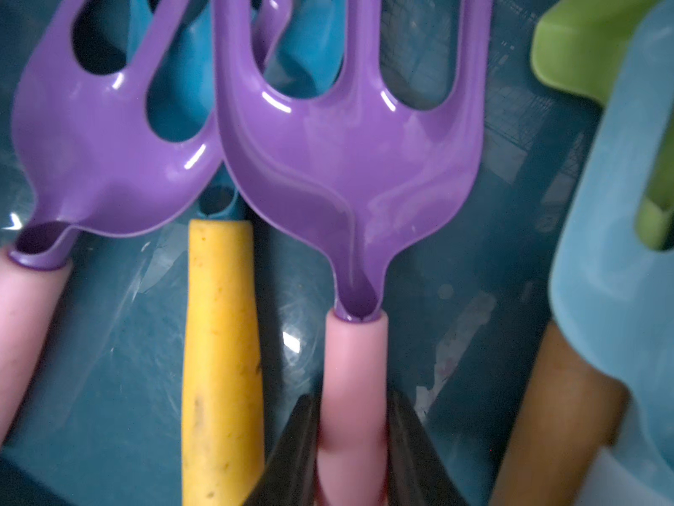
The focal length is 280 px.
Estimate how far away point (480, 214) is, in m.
0.088
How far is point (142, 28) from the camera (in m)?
0.075
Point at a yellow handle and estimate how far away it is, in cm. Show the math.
Position in the image: (223, 410)
Edge pixels: (184, 363), (260, 362)
Apparent size = sqrt((260 - 184)^2 + (363 - 362)^2) = 76 px
Actual size ≈ 2.1 cm
Distance = focal length * actual size / apparent size = 280 * 2.1 / 76 = 7.7 cm
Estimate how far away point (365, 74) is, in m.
0.073
